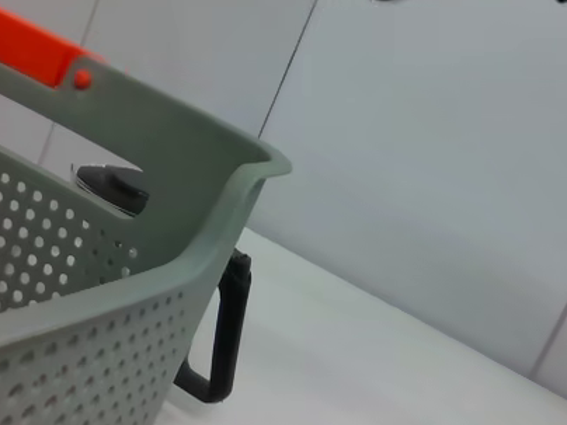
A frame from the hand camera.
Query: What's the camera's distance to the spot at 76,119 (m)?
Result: Roughly 0.42 metres.
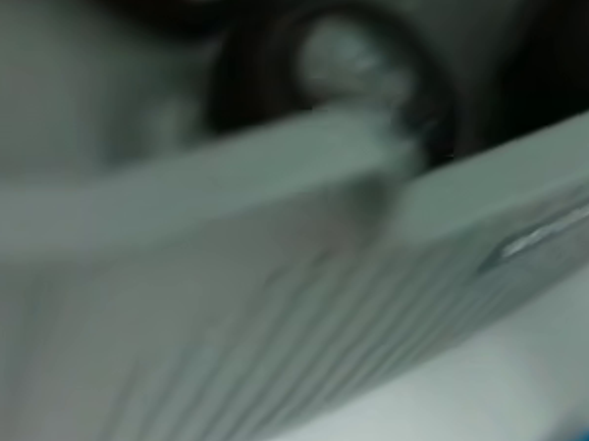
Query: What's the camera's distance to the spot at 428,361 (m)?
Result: Roughly 0.36 metres.
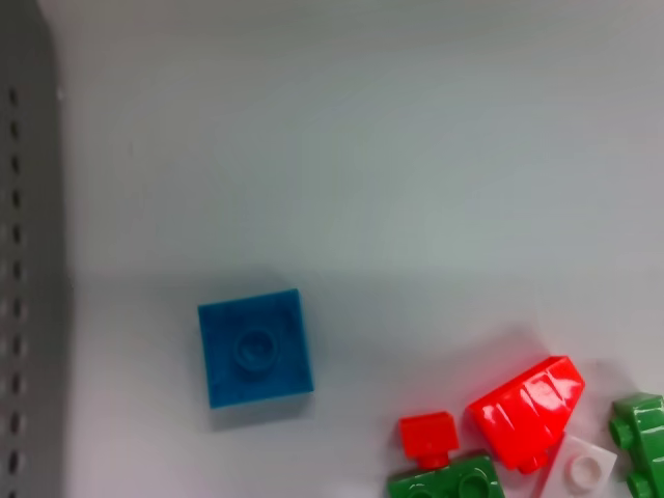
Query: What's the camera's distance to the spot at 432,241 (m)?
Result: Roughly 0.21 metres.
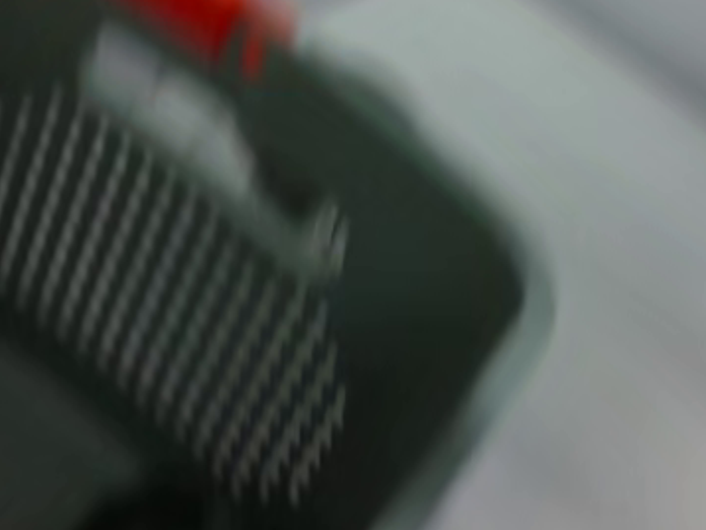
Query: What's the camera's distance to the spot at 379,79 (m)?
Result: Roughly 0.77 metres.
